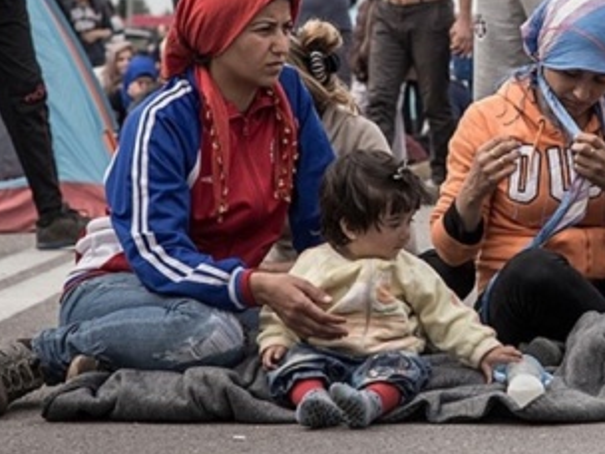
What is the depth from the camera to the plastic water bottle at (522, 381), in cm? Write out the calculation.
Opposite edges: (497, 365), (527, 406)
Physical size across the line of sight ≈ 12.3 cm
Size in the image = √((527 − 497)² + (406 − 365)²) = 51 px
Focal length ≈ 2390 px
Distance = focal length × physical size / size in the image = 2390 × 12.3 / 51 = 576.4 cm
